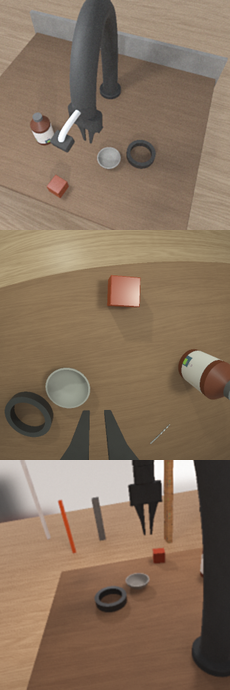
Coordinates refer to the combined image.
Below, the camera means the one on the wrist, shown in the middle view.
(1) Tool tip moves 310 mm along its heading. Still short of the bowl afterwards? Answer yes or no.
Solution: no
(2) To grab the drill bit, do I steer left or right? Answer in a sentence.
Solution: In the photo, the drill bit is found to the right of the gripper.
(3) Robot self-check: advance 370 mm in gripper direction; still short of the drill bit? Answer yes or no.
Solution: no
(4) the bottle less than 80 mm from the end effector fingertips
Answer yes or no.
Solution: no
(5) Tell the distance of the fingers tips to the roll of tape. Answer in a sentence.
Solution: The roll of tape is located 265 mm from the end effector's fingertips.
